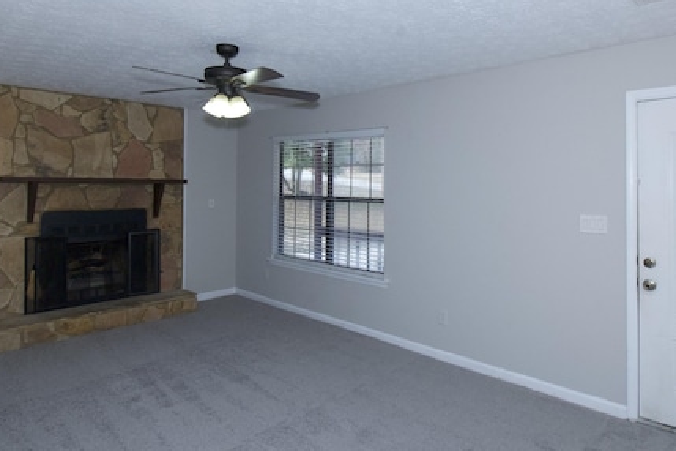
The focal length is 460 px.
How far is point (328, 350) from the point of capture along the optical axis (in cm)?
430

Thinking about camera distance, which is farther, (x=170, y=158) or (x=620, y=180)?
(x=170, y=158)

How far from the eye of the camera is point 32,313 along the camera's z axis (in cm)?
479

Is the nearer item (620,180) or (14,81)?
(620,180)

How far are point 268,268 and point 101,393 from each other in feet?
8.57

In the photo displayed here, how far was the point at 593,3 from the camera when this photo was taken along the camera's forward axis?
2.22m

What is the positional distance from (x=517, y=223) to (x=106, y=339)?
3.89 m

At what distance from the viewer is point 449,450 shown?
2.74m

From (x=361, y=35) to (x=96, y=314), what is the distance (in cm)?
385

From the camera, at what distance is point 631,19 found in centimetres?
242

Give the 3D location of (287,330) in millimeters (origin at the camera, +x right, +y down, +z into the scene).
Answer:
(-504, 1049, 4872)

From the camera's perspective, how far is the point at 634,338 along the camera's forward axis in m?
3.02

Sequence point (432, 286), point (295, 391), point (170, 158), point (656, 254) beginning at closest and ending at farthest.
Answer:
point (656, 254), point (295, 391), point (432, 286), point (170, 158)

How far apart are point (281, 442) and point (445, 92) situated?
291 centimetres

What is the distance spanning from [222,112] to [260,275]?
3.38 m

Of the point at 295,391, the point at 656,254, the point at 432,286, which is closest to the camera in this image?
the point at 656,254

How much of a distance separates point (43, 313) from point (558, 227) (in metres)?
4.82

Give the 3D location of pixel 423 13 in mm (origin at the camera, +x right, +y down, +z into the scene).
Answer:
(466, -1158, 2402)

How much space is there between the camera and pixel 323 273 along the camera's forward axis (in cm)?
514

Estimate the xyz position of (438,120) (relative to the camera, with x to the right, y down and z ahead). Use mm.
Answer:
(889, -926, 3946)

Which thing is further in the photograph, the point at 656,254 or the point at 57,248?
the point at 57,248

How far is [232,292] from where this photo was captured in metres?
6.40

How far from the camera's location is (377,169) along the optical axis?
15.1 feet
